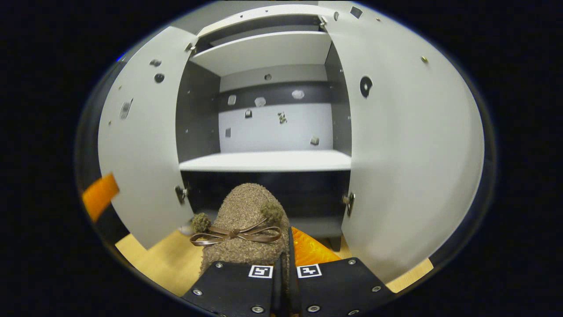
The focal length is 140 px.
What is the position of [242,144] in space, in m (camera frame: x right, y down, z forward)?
(-0.186, -0.091, 0.639)

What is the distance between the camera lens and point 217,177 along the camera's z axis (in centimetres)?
60.9

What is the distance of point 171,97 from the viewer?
290 millimetres

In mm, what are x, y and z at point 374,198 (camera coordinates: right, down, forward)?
(159, 71, 198)

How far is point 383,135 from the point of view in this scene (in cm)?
16.9

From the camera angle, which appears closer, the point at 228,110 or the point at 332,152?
the point at 332,152

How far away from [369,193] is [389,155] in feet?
0.32

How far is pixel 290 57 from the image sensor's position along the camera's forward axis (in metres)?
0.45

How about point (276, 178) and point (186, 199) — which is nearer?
point (186, 199)

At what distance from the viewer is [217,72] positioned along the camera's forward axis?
1.678 ft

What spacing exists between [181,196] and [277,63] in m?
0.74

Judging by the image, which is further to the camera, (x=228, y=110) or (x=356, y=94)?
(x=228, y=110)

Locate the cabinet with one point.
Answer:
[264,160]

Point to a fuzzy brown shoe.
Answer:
(246, 220)

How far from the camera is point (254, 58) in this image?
17.46 inches

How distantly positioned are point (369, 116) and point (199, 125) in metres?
0.56

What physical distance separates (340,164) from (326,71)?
1.711 ft

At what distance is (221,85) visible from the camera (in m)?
0.57

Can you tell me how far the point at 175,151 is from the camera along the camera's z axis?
356mm
